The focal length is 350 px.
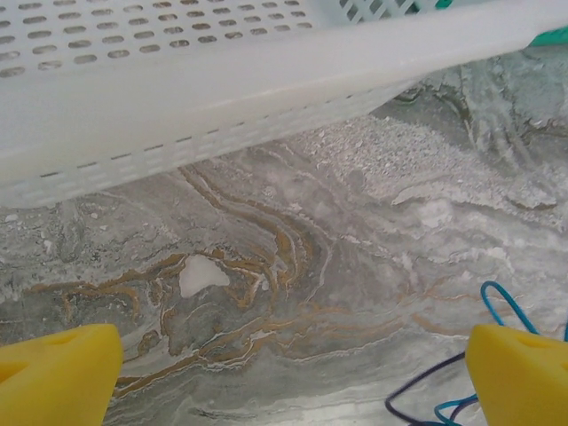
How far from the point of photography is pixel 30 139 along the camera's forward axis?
0.053m

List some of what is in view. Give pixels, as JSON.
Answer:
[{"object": "blue cable", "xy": [514, 307]}]

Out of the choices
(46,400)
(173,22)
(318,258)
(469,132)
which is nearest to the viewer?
(46,400)

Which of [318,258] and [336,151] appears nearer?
[318,258]

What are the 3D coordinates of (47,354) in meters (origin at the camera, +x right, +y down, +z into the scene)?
(-0.051, 0.030, 0.072)

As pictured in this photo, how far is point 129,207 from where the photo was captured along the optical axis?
0.158m

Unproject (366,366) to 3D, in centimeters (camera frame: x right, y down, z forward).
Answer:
(3.6, 7.0, 15.9)

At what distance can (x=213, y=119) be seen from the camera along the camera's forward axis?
2.48 inches

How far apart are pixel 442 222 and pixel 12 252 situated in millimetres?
208

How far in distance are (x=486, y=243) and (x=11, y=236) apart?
0.773ft

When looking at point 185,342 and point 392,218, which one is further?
point 392,218

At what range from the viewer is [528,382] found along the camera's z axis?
71 millimetres

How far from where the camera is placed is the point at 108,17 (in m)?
0.183

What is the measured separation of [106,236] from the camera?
0.496ft

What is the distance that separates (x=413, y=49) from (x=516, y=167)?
18.5cm

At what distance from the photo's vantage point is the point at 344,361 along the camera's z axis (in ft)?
0.516

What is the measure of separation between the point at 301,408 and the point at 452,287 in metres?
0.100

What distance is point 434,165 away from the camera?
21.0 cm
